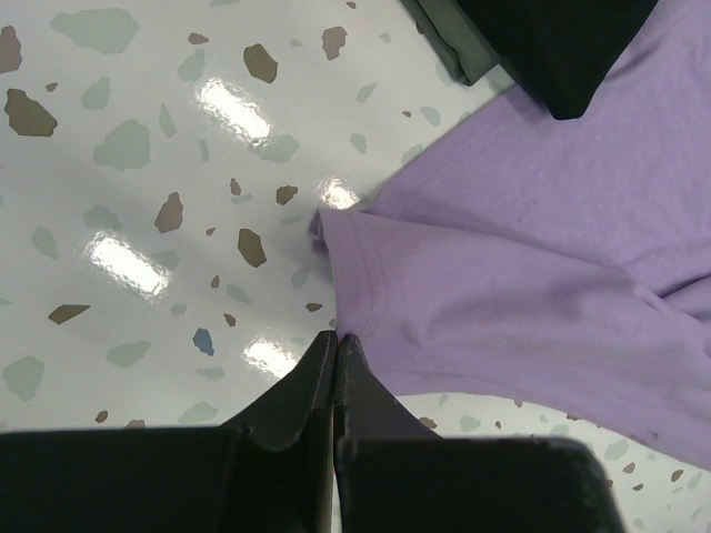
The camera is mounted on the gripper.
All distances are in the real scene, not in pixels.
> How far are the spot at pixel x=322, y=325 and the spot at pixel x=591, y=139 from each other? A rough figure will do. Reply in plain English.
Straight line: 202 mm.
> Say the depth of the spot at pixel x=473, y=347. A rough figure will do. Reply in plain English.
The spot at pixel x=473, y=347 sits about 265 mm away.
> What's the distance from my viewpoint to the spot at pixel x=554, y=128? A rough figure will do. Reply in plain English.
Somewhere near 259 mm.
